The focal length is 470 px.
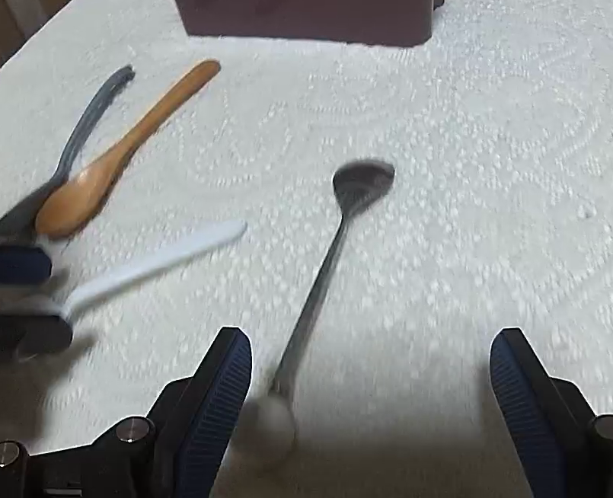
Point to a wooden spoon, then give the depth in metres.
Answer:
[106, 176], 0.225 metres

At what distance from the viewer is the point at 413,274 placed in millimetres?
169

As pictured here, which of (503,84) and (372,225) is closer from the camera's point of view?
(372,225)

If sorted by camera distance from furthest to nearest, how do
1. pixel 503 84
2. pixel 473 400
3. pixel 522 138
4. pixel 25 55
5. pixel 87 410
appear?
pixel 25 55, pixel 503 84, pixel 522 138, pixel 87 410, pixel 473 400

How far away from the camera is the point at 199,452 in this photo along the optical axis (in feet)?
0.271

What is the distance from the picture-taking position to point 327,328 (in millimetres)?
163

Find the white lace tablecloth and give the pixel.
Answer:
[525, 153]

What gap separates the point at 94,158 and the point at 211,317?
0.443 ft

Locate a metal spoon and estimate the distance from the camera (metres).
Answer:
(343, 221), 0.189 metres

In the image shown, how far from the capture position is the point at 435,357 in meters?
0.149

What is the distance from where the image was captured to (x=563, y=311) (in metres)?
0.147

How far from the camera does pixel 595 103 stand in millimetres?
201

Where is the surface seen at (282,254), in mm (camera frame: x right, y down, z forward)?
(-10, 2, 185)

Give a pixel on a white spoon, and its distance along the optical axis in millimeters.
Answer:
(175,260), 194 millimeters

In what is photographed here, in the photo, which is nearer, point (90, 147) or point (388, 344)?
point (388, 344)

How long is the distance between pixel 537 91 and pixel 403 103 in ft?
0.239

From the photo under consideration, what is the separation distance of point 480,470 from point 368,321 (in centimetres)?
6.4

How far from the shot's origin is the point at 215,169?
22.1 centimetres

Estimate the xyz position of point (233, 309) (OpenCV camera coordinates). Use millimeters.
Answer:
(-28, 23, 175)

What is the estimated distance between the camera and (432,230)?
178mm

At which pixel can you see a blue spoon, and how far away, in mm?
(84, 130), 262 mm

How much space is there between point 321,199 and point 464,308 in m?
0.076
